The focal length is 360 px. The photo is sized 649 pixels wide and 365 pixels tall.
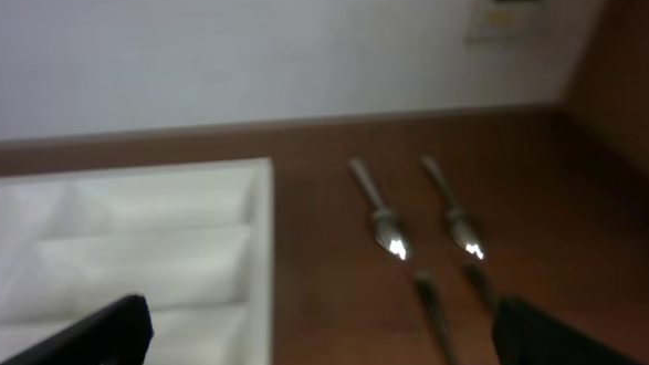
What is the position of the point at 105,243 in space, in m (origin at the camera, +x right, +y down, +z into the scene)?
(-0.246, 0.069, 0.395)

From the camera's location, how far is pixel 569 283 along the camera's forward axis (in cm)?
40.3

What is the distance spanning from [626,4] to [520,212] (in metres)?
0.389

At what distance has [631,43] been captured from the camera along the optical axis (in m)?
0.563

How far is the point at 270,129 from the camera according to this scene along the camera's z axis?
0.636 metres

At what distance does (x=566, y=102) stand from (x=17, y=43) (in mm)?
944

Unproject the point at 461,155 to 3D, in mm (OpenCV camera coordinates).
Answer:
(220, -44, 580)

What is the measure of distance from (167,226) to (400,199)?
318mm

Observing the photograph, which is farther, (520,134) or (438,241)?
(520,134)

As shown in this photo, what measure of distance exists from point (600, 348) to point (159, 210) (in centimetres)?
50.6

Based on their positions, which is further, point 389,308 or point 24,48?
point 24,48

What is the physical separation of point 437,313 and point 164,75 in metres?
0.540

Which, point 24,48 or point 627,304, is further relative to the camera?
point 24,48

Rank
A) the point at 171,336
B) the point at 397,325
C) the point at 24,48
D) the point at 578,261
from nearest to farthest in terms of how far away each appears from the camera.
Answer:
1. the point at 171,336
2. the point at 397,325
3. the point at 578,261
4. the point at 24,48

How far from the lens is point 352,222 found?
471 mm

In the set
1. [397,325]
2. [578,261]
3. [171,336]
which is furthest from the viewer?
[578,261]

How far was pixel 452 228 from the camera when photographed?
1.521 feet

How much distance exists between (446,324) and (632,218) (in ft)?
1.042

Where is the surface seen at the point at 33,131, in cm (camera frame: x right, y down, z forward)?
(-51.4, -9.1, 61.7)

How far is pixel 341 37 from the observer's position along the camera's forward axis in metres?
0.591

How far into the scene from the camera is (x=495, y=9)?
1.907ft

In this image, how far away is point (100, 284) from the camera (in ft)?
1.316

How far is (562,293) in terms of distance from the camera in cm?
39.3
